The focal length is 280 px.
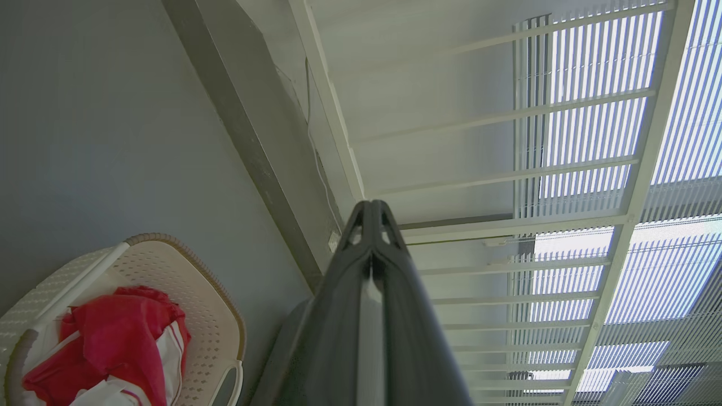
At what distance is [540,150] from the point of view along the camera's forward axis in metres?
0.835

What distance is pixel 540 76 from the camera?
76.8 cm

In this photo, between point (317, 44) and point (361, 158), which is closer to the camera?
point (317, 44)

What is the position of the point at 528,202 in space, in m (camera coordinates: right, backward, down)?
(0.594, -0.953, 0.030)

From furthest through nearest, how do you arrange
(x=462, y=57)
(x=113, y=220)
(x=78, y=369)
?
(x=462, y=57), (x=113, y=220), (x=78, y=369)

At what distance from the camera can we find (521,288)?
113.2 centimetres

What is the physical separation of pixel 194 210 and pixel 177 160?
4.19 inches

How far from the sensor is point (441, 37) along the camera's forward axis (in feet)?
2.689

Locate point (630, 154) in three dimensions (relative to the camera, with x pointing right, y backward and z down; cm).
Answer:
(79.5, -76.6, -11.6)

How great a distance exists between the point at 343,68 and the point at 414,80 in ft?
0.801

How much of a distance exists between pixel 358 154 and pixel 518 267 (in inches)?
29.71

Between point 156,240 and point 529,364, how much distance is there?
1.670 metres

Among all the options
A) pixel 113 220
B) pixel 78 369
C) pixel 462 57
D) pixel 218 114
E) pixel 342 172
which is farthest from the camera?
pixel 342 172

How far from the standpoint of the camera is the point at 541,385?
1.370 m

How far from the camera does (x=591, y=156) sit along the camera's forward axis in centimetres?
80.5

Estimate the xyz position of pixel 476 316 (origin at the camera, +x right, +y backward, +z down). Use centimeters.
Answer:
(53.3, -123.4, 55.5)

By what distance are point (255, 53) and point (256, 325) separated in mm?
719

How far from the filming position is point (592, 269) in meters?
1.022

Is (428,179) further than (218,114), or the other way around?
(428,179)

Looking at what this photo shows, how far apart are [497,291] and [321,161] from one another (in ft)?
3.005

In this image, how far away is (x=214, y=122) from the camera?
66.0cm

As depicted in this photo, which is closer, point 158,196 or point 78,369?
point 78,369

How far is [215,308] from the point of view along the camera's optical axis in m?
0.462
